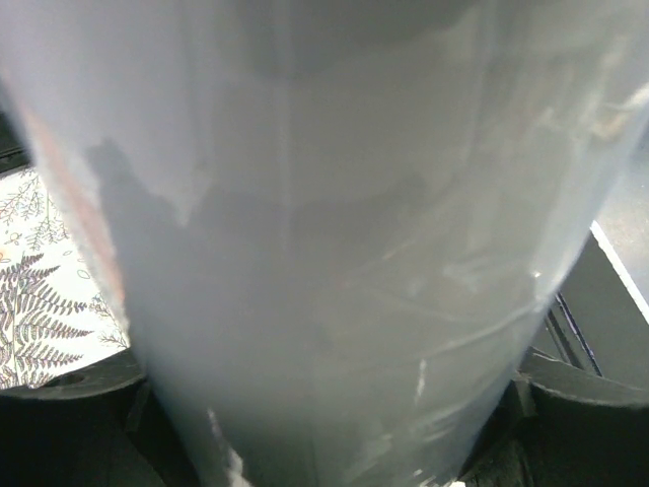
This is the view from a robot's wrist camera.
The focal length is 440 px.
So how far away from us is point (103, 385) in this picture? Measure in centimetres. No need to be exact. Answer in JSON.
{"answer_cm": 8}
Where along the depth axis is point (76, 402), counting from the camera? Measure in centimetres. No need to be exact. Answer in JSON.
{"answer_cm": 6}
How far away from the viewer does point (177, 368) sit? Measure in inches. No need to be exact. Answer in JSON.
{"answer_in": 3}
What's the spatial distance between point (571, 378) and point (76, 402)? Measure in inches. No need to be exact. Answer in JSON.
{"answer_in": 3}
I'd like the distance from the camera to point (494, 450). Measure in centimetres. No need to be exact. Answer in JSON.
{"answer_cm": 9}
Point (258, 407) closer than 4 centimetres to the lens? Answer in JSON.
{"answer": false}
